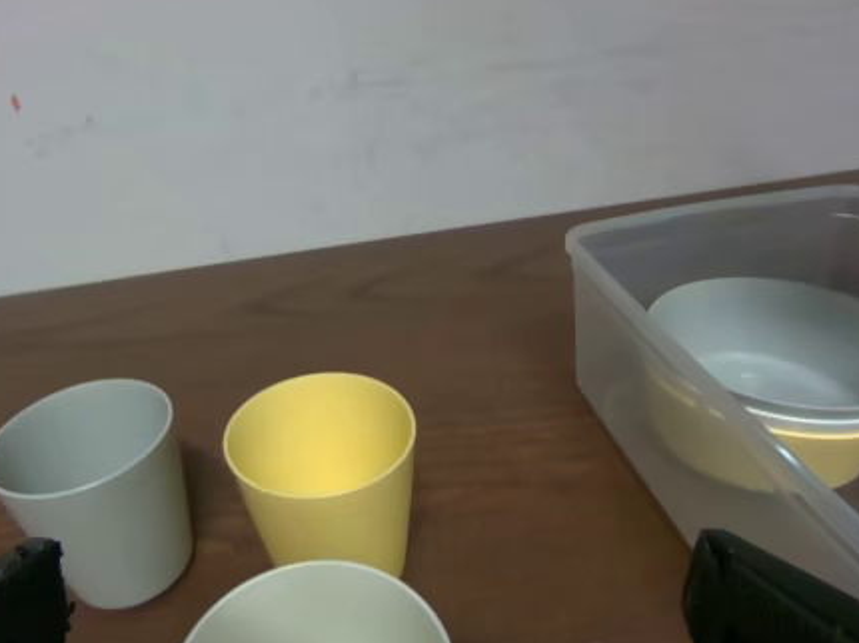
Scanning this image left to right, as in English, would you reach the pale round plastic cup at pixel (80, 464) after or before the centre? Before.
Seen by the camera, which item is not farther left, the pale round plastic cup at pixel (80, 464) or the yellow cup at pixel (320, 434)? The yellow cup.
